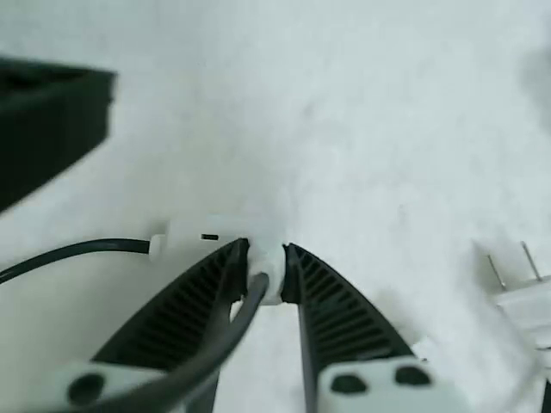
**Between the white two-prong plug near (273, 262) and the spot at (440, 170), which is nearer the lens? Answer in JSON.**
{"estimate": "white two-prong plug near (273, 262)"}

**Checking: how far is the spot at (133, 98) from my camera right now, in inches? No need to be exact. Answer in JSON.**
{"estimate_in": 7}

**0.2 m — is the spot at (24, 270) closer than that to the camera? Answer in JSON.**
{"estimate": true}

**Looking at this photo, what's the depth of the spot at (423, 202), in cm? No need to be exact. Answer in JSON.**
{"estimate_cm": 16}

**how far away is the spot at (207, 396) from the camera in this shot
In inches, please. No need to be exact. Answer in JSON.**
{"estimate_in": 3}

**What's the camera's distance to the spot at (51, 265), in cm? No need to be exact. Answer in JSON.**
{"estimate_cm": 16}

